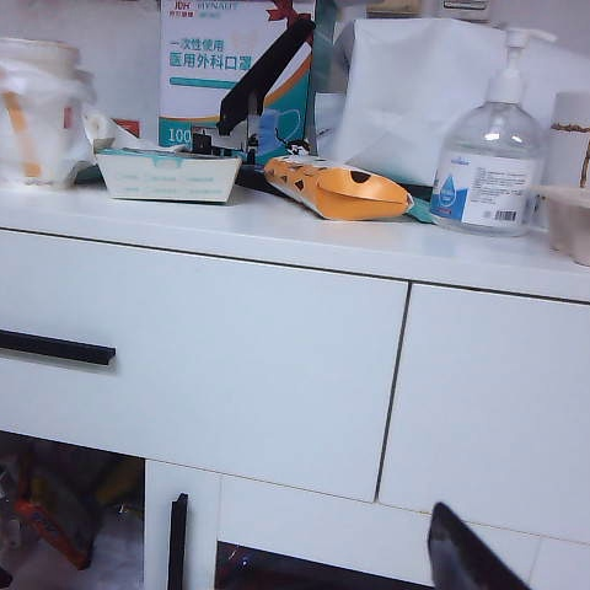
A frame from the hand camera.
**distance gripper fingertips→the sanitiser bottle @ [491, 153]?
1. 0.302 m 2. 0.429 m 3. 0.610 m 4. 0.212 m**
2. 0.429 m

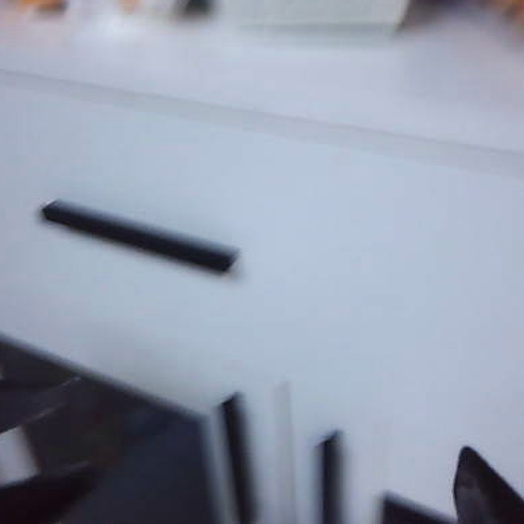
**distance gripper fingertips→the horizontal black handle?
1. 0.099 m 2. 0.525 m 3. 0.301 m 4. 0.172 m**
3. 0.301 m

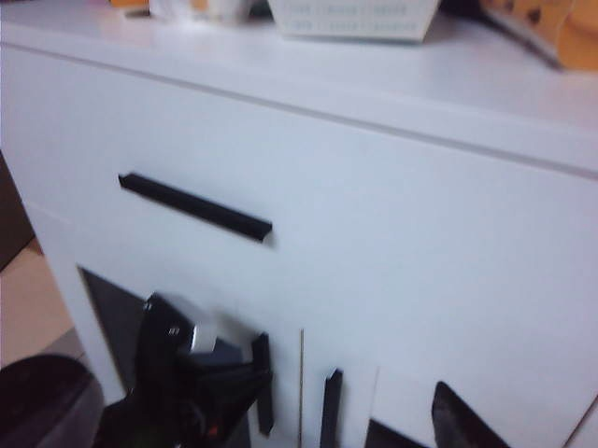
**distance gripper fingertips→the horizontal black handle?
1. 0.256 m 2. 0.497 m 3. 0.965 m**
1. 0.256 m

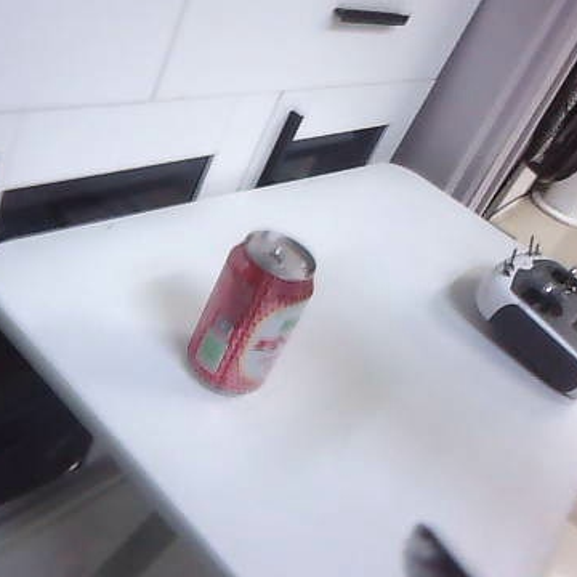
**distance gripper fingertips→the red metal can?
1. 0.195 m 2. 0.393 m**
2. 0.393 m

